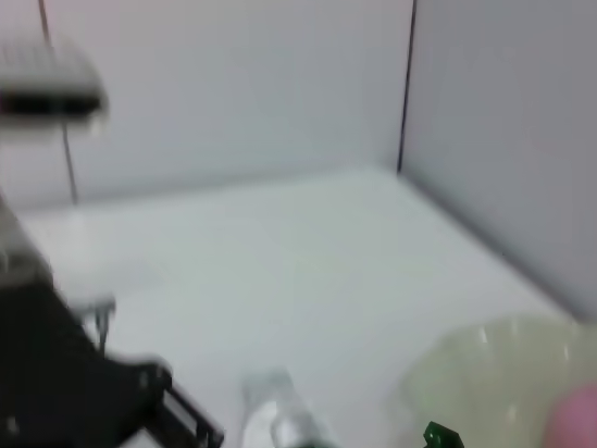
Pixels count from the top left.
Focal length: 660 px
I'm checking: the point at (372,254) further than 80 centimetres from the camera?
No.
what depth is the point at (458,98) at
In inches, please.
Somewhere near 28.1 inches.
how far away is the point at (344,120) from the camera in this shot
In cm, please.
I'd estimate 81.4 centimetres.
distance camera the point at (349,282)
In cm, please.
Depth: 59.4 centimetres.
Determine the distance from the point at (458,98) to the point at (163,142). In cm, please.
It's about 33.3 centimetres.
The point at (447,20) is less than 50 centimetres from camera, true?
No.
